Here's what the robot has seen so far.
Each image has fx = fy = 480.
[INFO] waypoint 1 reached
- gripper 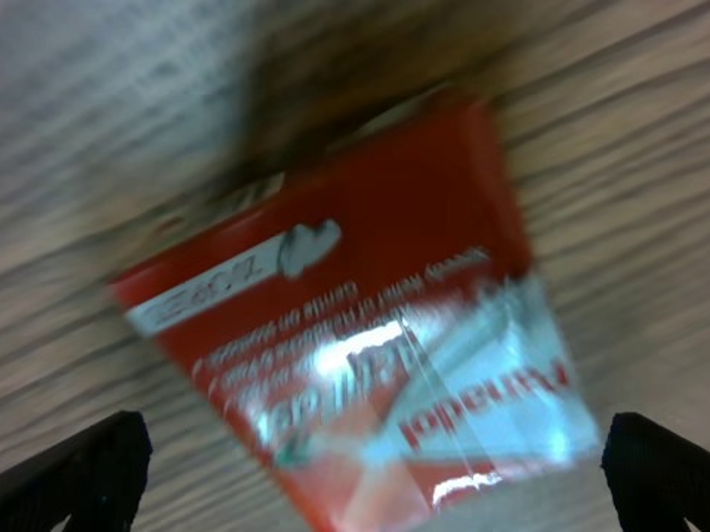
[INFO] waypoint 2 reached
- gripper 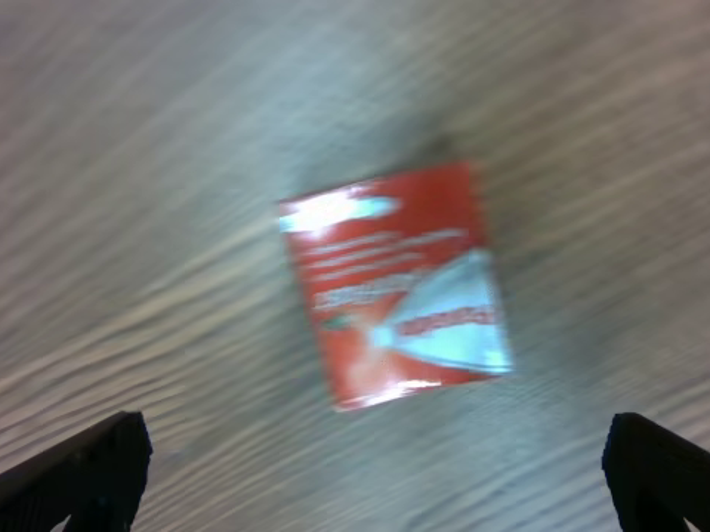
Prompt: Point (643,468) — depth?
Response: About 0.079 meters.

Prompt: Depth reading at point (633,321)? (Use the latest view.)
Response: Looks like 0.208 meters.

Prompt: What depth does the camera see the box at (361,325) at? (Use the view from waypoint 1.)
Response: 0.087 meters, roughly.

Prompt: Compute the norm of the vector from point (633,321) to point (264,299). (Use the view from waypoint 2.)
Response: Just about 0.164 meters.

